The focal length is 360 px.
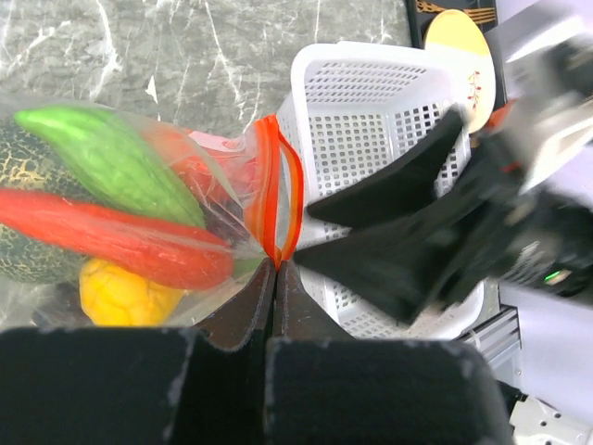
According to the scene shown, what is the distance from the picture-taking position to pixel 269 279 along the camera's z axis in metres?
0.119

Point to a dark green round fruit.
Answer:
[35, 256]

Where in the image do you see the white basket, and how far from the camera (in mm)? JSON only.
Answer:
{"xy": [371, 83], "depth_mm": 440}

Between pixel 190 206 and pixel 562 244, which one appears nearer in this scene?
pixel 562 244

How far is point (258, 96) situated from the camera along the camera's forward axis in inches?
16.75

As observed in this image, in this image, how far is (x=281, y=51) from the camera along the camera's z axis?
0.441m

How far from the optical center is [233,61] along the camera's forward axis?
0.408 meters

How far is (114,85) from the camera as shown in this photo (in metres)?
0.342

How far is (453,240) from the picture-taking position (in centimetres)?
18.1

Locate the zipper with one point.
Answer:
[271,190]

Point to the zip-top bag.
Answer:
(220, 176)

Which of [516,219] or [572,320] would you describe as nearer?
[516,219]

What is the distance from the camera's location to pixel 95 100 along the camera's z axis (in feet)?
1.093

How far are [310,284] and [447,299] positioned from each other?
186mm

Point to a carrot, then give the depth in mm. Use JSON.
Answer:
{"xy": [120, 243], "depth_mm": 210}

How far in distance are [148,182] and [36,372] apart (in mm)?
213

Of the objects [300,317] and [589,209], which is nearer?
[300,317]

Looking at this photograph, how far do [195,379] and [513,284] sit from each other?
0.214 metres

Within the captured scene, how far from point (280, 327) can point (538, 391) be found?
2.988 feet

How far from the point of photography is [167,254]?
21.5cm

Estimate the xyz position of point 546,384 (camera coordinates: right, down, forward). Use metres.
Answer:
(0.518, 0.329, 0.740)

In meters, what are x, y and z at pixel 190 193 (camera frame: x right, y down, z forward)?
(-0.070, -0.021, 0.244)
